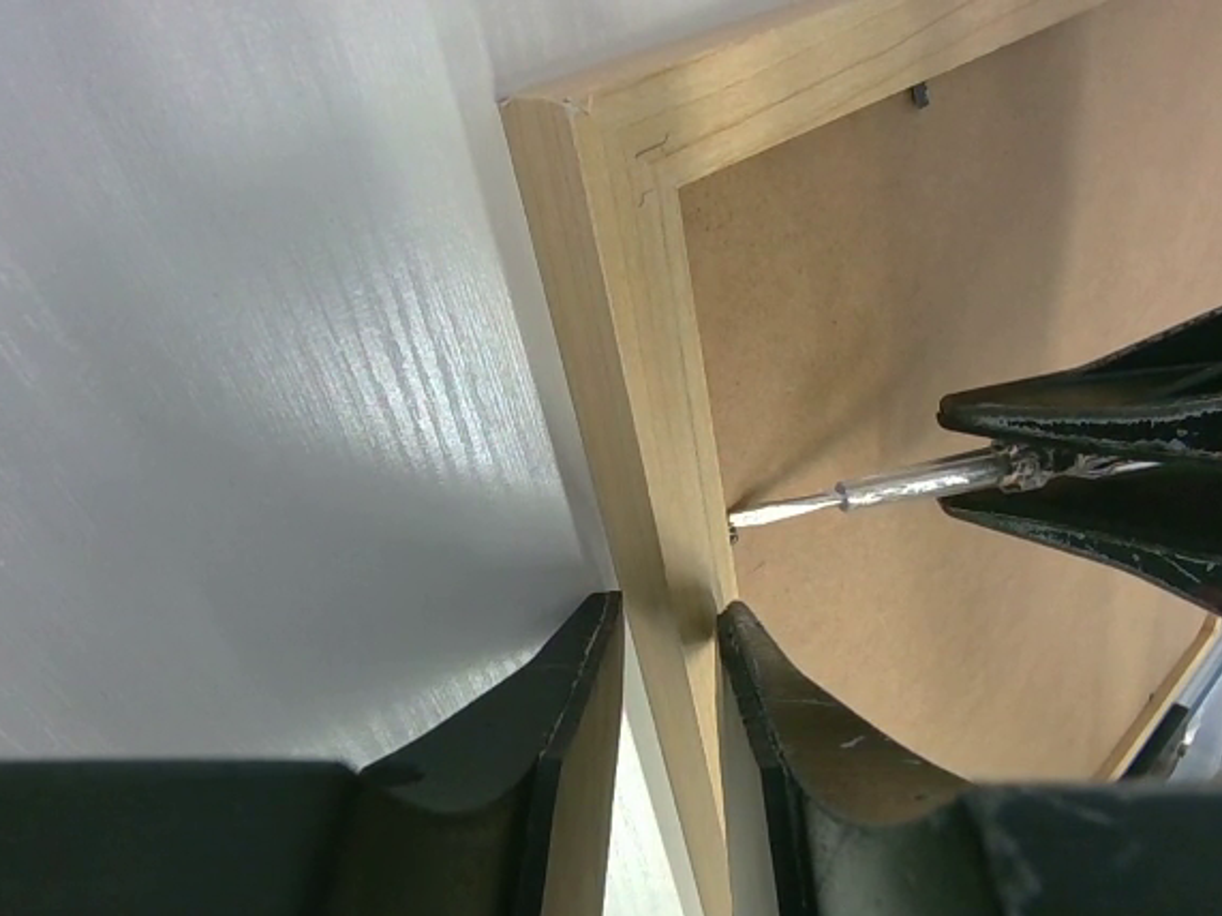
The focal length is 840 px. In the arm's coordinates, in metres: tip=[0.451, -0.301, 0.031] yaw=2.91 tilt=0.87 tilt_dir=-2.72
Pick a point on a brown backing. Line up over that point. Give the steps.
Brown backing: pixel (1116, 172)
Spot straight below the gripper: (664, 622)
Gap right in the image ≈ 0.157 m
Gap up in the image ≈ 0.074 m
Image right, in the arm's axes = (cos(yaw), sin(yaw)) = (cos(2.91), sin(2.91)) = (-0.973, 0.230)
Image up, in the arm's axes = (-sin(yaw), cos(yaw)) = (-0.230, -0.973)
Move = gap right × image right + gap up × image up = 0.157 × (-0.973, 0.230) + 0.074 × (-0.230, -0.973) = (-0.170, -0.036) m
Goal = tip + move = (0.451, -0.301) + (-0.170, -0.036) = (0.281, -0.337) m
Distance to move = √((-0.170)² + (-0.036)²) = 0.174 m
Lined up before the move (within 0.02 m)? 0.174 ≥ 0.02, so no
